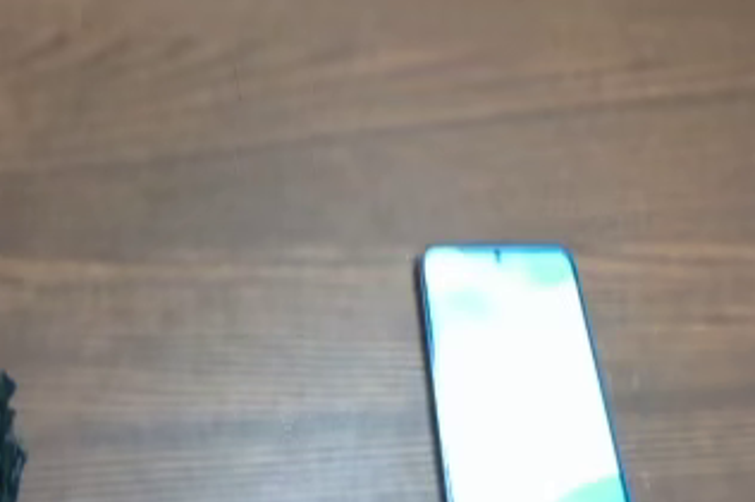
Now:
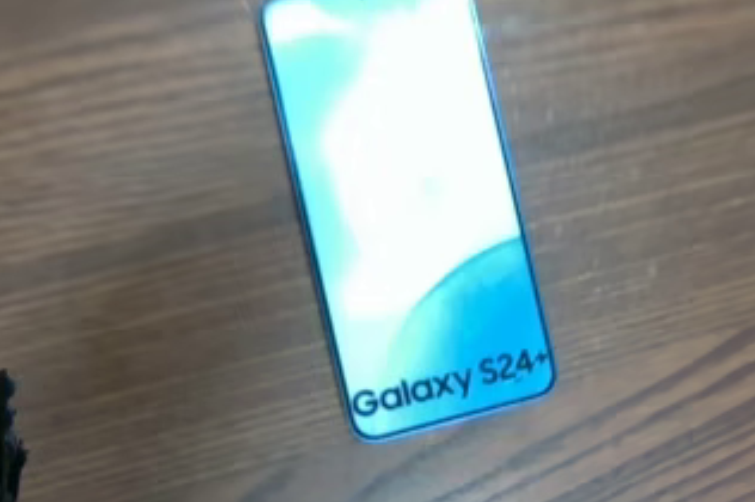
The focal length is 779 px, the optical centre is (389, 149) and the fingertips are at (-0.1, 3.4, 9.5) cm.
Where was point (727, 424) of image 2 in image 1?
out of view
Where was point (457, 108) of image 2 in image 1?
[567, 359]
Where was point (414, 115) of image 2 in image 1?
[534, 358]
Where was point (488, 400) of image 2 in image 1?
out of view
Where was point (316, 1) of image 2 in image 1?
[465, 255]
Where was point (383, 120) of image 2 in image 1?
[509, 357]
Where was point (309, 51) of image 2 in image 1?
[457, 294]
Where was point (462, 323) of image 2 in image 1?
out of view
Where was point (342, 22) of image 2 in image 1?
[482, 276]
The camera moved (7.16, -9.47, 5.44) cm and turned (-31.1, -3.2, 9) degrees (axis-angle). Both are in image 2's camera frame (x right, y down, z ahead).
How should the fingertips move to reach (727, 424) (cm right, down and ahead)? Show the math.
Match in image 1: out of view, so can't triangulate
Depth by eye ≈ 28.9 cm
Right of the camera ≈ 12.7 cm
Down from the camera ≈ 10.3 cm
From the fingertips = (right, down, depth) - fingertips = (12.7, 10.3, 28.9) - (-0.1, 3.4, 9.5) = (12.8, 6.9, 19.4) cm
Between the fingers? no
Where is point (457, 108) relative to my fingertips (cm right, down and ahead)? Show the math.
Match in image 1: (567, 359)
Lens distortion: small
With the camera's turn undone = (567, 359) rotated by (31.1, 3.2, -9) degrees = (614, -109)
Parallax in y = -109 - 108 = -217 px
Pixels from centre = -109 - 149 = -258 px
Depth = (focal length × move down - pixels from centre × move ahead) / parallax = (779 × (-9.47) - (-258) × 5.44) / (-217) = (-7377.13 - (-1403.52)) / (-217) = -5973.61 / (-217) = 27.5 cm
Right of the camera = (x - centre x) × depth / focal length = (457 - 389) × 27.5 / 779 = 2.4 cm
Down from the camera = (y - centre y) × depth / focal length = (108 - 149) × 27.5 / 779 = -1.4 cm
From the fingertips = (right, down, depth) - fingertips = (2.4, -1.4, 27.5) - (-0.1, 3.4, 9.5) = (2.5, -4.8, 18.0) cm
Between the fingers? no
